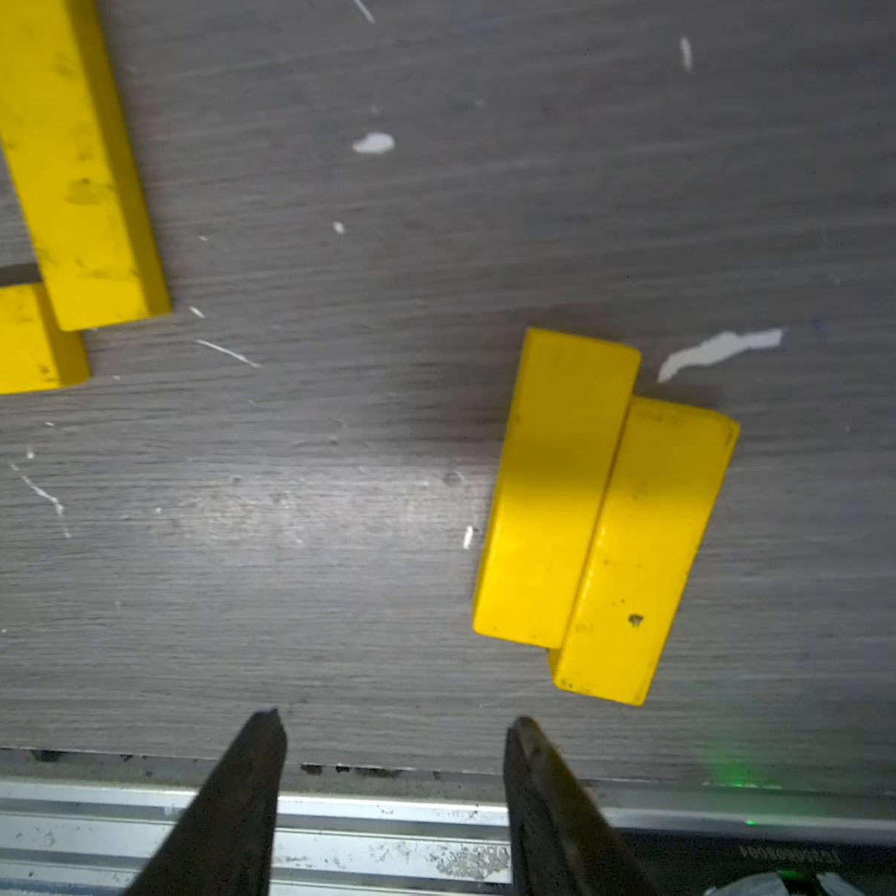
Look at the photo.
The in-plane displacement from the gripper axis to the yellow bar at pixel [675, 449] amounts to 7.3cm right and 2.5cm up.
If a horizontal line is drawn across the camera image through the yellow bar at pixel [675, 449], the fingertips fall below it.
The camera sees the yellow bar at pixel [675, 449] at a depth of 14.1cm.
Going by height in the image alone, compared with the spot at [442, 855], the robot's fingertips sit higher.
